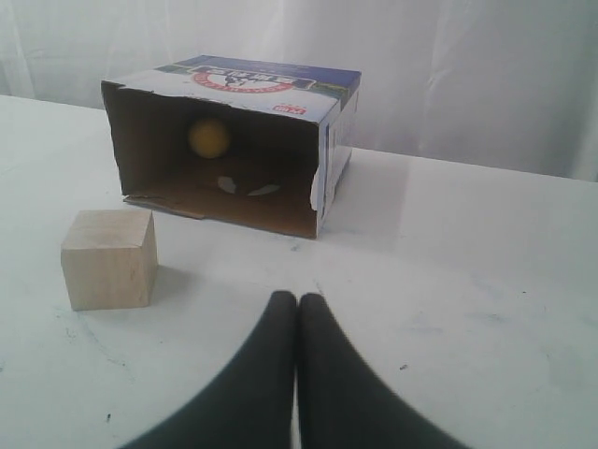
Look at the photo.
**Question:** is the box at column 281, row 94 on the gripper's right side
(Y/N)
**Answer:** N.

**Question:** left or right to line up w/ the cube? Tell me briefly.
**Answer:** The cube is positioned to the gripper's left.

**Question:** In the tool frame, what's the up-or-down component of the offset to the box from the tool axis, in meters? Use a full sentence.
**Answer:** In the end effector frame, the vertical misalignment between the approach axis and the box is 0.013 m up.

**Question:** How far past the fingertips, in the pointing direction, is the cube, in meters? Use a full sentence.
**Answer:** Projected onto the approach axis, the distance from the fingertips to the cube comes to 0.215 m.

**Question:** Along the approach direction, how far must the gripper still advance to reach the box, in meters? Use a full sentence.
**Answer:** The forward distance from the fingertips along the gripper's axis to the box is 0.374 m.

